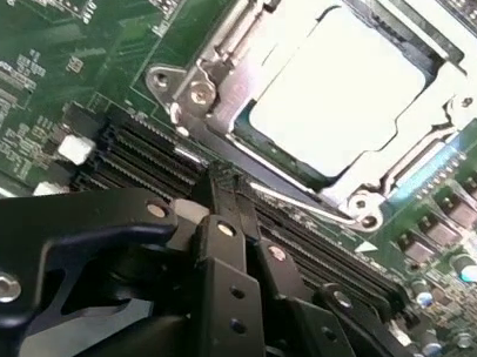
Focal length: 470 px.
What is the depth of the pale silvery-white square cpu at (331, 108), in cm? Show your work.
Physical span: about 4.3 cm
Edges: (293, 156), (387, 40)
Apparent span = sqrt((387 - 293)^2 + (156 - 40)^2) = 149 px
Distance from the camera = focal length * physical span / apparent span = 470 * 4.3 / 149 = 13.6 cm
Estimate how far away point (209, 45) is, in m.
0.14
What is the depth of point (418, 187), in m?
0.17
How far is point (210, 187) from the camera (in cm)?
14.3
